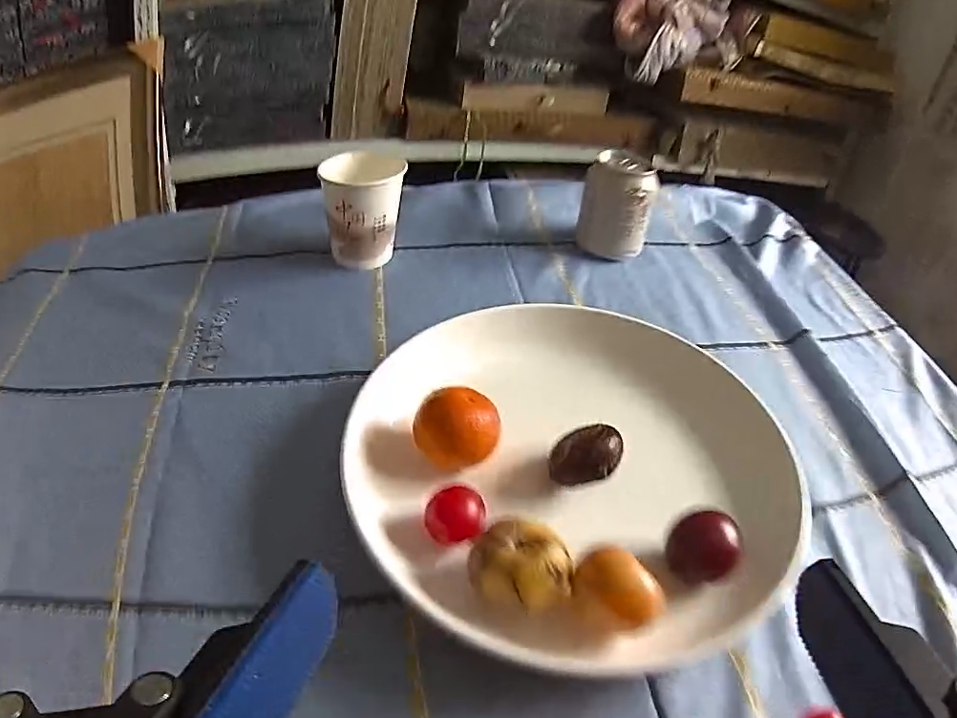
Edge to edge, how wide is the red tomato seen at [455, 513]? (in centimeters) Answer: Roughly 3.1 cm.
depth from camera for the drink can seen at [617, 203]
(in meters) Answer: Maybe 0.489 m.
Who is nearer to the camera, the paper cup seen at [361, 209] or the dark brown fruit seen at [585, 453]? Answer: I'd say the dark brown fruit.
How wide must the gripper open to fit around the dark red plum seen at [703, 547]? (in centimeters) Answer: About 3.8 cm across.
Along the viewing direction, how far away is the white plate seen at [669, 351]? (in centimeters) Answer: That's 39.4 cm.
